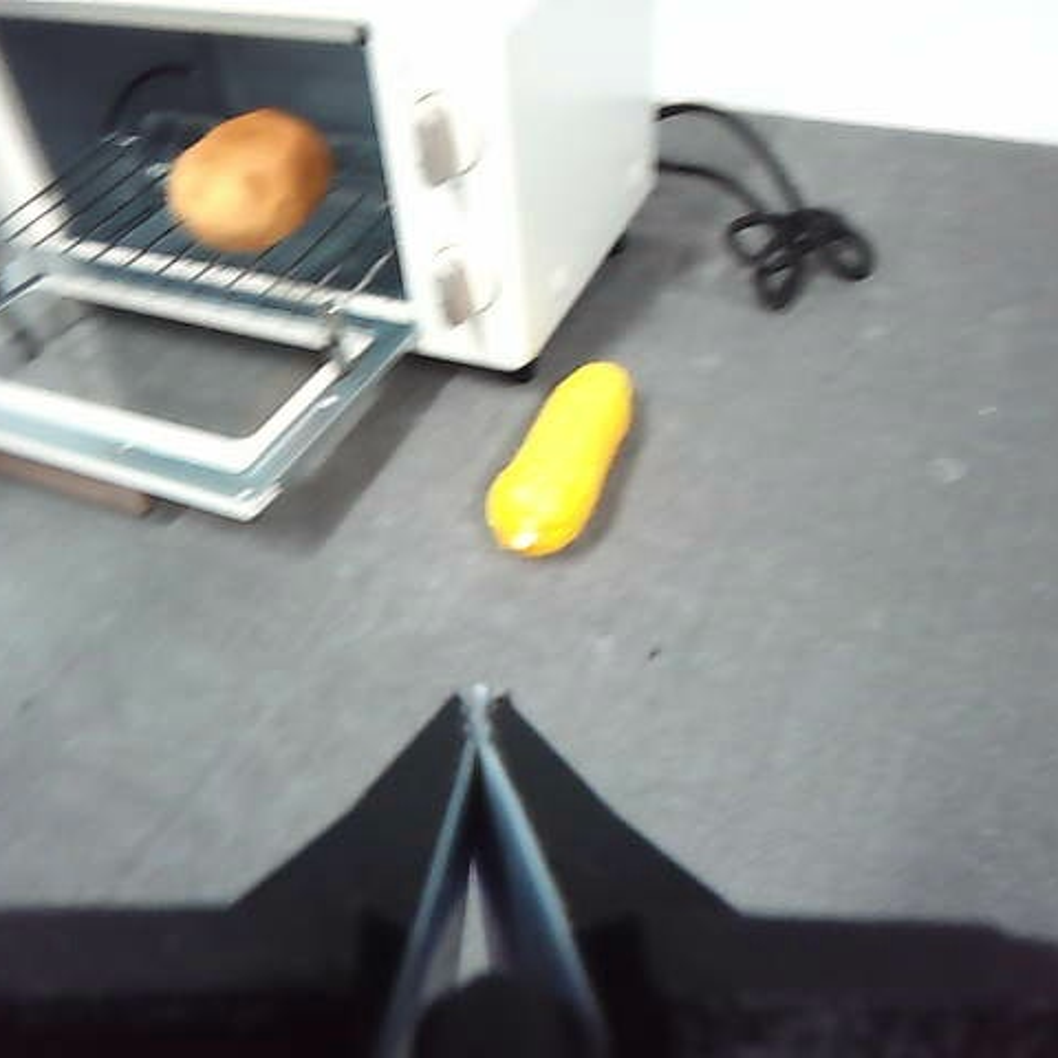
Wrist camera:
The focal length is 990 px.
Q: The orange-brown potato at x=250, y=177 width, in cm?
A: 8.6 centimetres or so.
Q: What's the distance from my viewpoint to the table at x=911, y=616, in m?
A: The camera is 0.426 metres from the table at x=911, y=616.
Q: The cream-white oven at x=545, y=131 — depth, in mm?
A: About 472 millimetres from the camera.
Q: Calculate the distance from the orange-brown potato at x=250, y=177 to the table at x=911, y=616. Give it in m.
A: roughly 0.374 metres
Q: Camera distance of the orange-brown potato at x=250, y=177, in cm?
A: About 49.7 centimetres.
